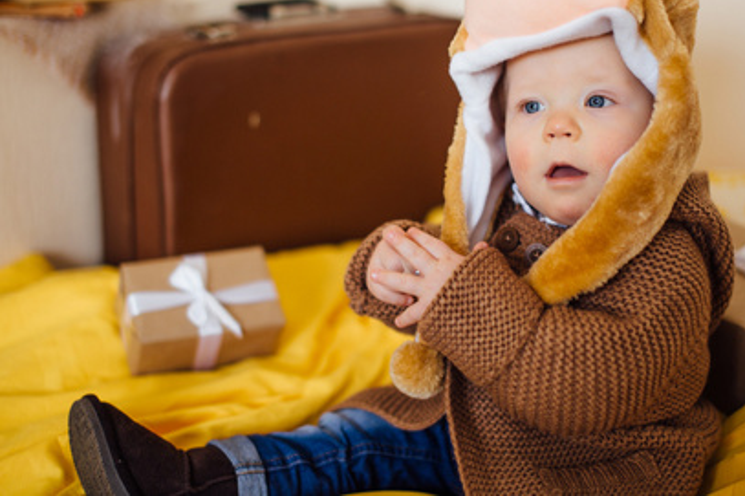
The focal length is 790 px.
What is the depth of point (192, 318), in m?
1.15
